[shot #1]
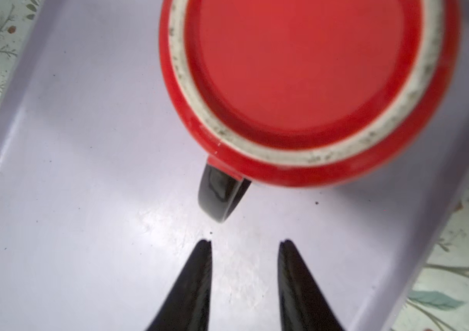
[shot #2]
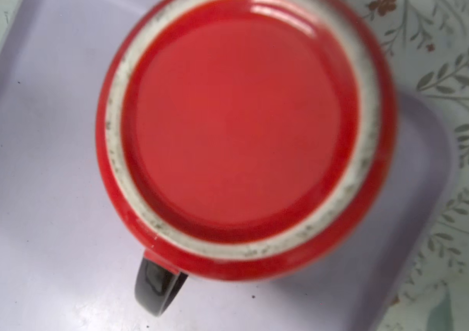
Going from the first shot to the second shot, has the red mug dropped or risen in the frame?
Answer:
dropped
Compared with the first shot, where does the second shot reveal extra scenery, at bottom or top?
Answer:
top
